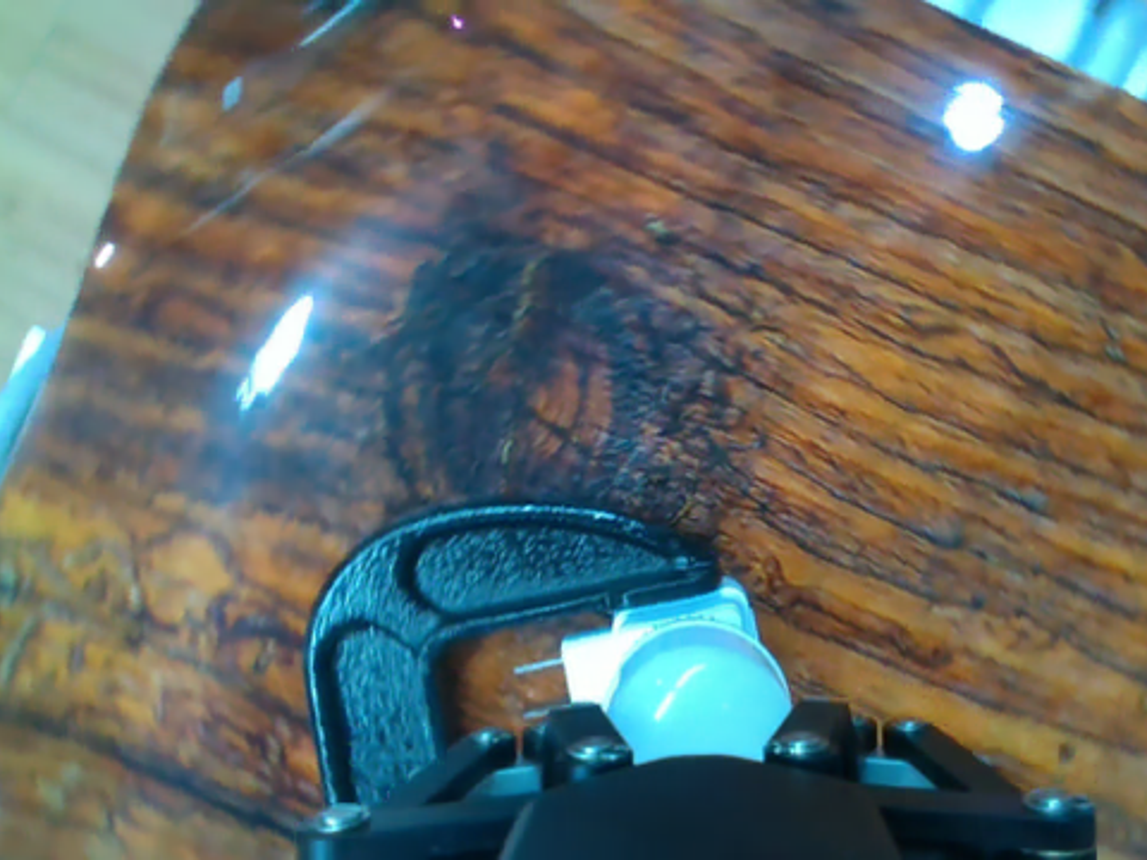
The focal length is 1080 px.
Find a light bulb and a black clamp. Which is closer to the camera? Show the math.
Light bulb: at (696, 684), depth ≈ 27.2 cm
Black clamp: at (405, 643), depth ≈ 35.3 cm
Compare the depths: 27.2 < 35.3
Closer to the camera: light bulb
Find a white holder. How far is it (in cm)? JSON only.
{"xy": [663, 631], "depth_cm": 28.7}
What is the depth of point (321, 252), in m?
0.36
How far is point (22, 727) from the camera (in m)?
0.36
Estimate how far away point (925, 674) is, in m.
0.37
